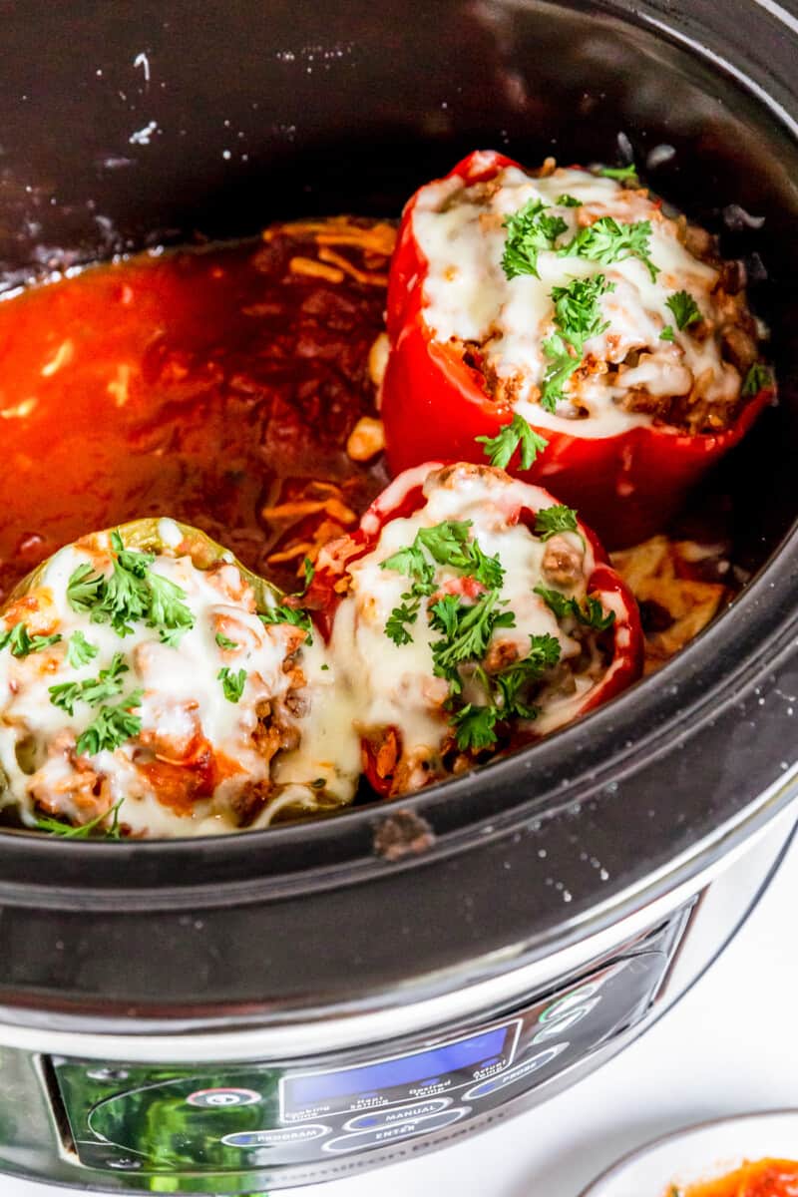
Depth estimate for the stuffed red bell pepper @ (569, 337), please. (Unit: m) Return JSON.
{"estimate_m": 0.457}
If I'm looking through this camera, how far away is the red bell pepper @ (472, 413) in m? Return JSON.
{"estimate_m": 0.467}
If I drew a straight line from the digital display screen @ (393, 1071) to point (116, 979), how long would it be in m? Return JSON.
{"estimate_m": 0.065}
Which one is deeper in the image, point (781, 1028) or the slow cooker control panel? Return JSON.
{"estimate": "point (781, 1028)"}
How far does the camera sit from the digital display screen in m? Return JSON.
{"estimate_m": 0.366}
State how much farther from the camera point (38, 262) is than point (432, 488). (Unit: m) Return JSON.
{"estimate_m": 0.106}
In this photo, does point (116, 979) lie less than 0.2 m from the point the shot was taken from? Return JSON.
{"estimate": false}
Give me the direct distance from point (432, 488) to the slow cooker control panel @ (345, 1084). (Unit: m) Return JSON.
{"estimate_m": 0.139}
